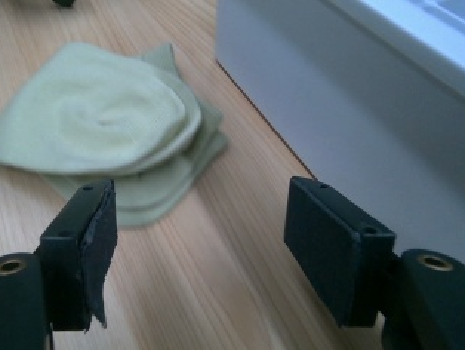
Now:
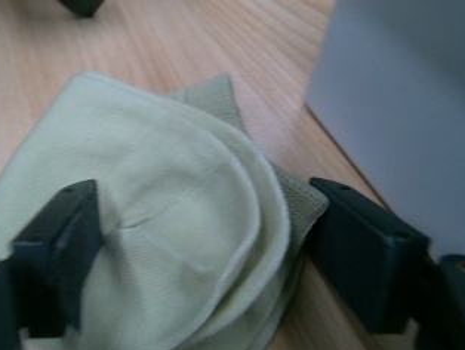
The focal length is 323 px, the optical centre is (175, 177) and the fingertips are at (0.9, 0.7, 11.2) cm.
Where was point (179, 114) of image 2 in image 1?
[137, 66]
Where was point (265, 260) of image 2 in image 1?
[184, 129]
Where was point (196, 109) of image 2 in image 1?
[147, 63]
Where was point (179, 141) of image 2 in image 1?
[137, 80]
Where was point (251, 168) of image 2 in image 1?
[181, 95]
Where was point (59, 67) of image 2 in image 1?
[46, 39]
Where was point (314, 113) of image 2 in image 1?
[221, 64]
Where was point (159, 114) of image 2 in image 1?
[123, 66]
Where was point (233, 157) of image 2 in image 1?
[170, 90]
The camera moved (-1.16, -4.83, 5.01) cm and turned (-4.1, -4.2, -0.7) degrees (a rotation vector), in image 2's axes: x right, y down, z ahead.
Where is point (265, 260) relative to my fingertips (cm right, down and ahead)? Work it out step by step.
Match in image 1: (184, 129)
Lens distortion: small
With the camera's turn undone = (184, 129) rotated by (4.1, 4.2, 0.7) degrees = (209, 105)
Parallax in y = 105 - 260 = -155 px
Pixels from centre = 105 - 177 = -72 px
Depth = (focal length * move down - pixels from centre * move ahead) / parallax = (323 * (-4.83) - (-72) * 5.01) / (-155) = (-1560.09 - (-360.72)) / (-155) = -1199.37 / (-155) = 7.7 cm
Right of the camera = (x - centre x) * depth / focal length = (265 - 175) * 7.7 / 323 = 2.1 cm
Down from the camera = (y - centre y) * depth / focal length = (260 - 177) * 7.7 / 323 = 2.0 cm
Offset = (right, down, depth) - fingertips = (2.1, 2.0, 7.7) - (0.9, 0.7, 11.2) = (1.2, 1.3, -3.5) cm
Would the fingertips close on that exact spot? maybe
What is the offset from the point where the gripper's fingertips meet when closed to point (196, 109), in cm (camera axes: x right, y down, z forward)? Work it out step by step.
Match in image 1: (147, 63)
Lens distortion: small
With the camera's turn undone = (147, 63) rotated by (4.1, 4.2, 0.7) degrees = (172, 37)
Parallax in y = 37 - 109 = -72 px
Pixels from centre = 37 - 177 = -140 px
Depth = (focal length * move down - pixels from centre * move ahead) / parallax = (323 * (-4.83) - (-140) * 5.01) / (-72) = (-1560.09 - (-701.4)) / (-72) = -858.69 / (-72) = 11.9 cm
Right of the camera = (x - centre x) * depth / focal length = (196 - 175) * 11.9 / 323 = 0.8 cm
Down from the camera = (y - centre y) * depth / focal length = (109 - 177) * 11.9 / 323 = -2.5 cm
Offset = (right, down, depth) - fingertips = (0.8, -2.5, 11.9) - (0.9, 0.7, 11.2) = (-0.1, -3.2, 0.7) cm
Would the fingertips close on that exact spot? no
